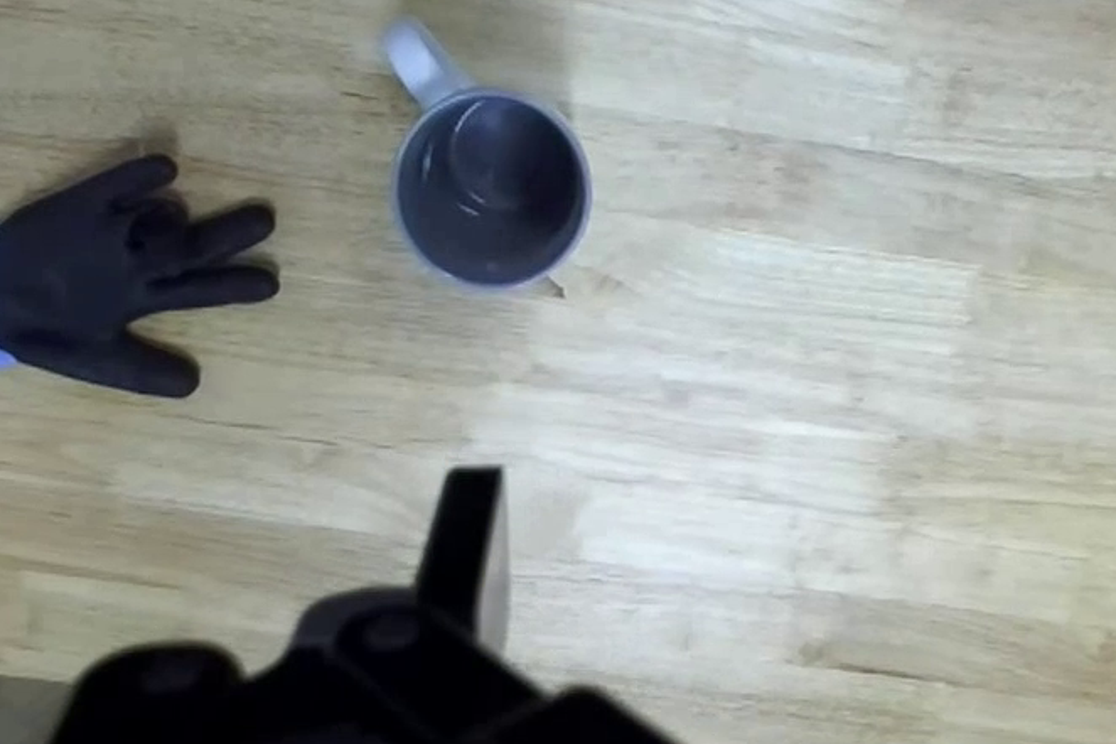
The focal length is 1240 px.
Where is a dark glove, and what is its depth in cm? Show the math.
Pixel: (101, 257)
Endpoints: (64, 189), (148, 393)
Size in pixels = √((148 − 64)² + (393 − 189)²) = 221 px
Real size ≈ 11.2 cm
Distance = focal length × real size ÷ size in pixels = 1240 × 11.2 ÷ 221 = 62.8 cm
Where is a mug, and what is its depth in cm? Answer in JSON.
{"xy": [491, 186], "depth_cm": 62.0}
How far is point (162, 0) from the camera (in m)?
0.60
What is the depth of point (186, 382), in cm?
65.3
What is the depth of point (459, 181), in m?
0.62
